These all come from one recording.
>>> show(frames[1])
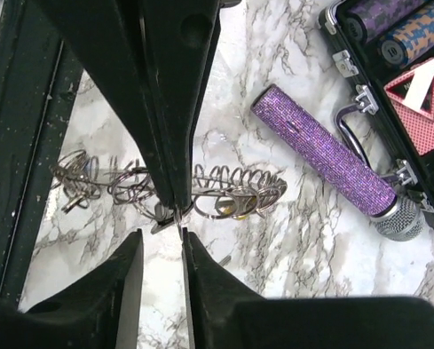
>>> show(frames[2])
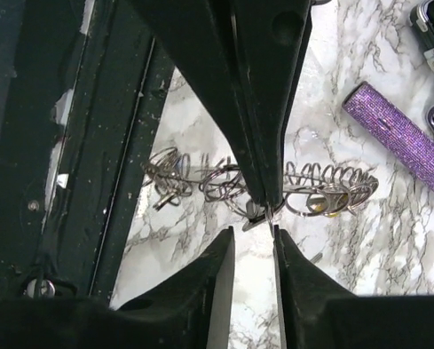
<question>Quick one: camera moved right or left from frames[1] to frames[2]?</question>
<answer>left</answer>
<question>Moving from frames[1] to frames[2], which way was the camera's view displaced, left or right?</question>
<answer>left</answer>
